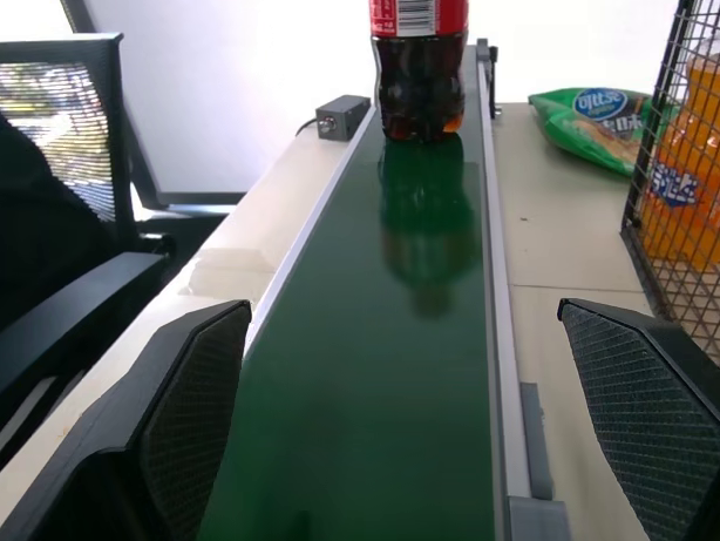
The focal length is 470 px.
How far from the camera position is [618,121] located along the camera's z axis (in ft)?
1.521

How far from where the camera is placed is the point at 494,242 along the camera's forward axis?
0.690 feet

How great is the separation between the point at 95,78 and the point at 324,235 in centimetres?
60.2

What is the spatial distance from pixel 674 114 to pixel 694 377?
0.270 metres

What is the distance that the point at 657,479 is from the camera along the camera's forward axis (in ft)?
0.227

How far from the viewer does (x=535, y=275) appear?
0.986 feet

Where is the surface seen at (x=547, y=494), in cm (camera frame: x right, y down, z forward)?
(4.7, 5.6, 11.5)

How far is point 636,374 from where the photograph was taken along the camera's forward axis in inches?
2.95

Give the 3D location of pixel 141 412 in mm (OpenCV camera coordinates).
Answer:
(-29, 19, 60)

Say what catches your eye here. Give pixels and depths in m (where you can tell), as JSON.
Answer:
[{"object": "belt", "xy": [399, 373]}, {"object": "black chair", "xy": [70, 220]}, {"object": "bottle", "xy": [419, 67], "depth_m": 0.286}]

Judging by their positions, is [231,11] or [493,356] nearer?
[493,356]

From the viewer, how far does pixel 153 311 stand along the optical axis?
1.063 feet

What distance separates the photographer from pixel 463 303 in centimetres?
17.5

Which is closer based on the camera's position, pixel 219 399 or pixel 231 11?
pixel 219 399

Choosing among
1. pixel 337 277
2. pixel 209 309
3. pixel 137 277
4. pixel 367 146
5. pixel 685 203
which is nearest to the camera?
pixel 209 309

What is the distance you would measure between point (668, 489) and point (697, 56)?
260mm

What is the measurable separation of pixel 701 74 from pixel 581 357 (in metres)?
0.225

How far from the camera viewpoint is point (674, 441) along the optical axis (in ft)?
0.214
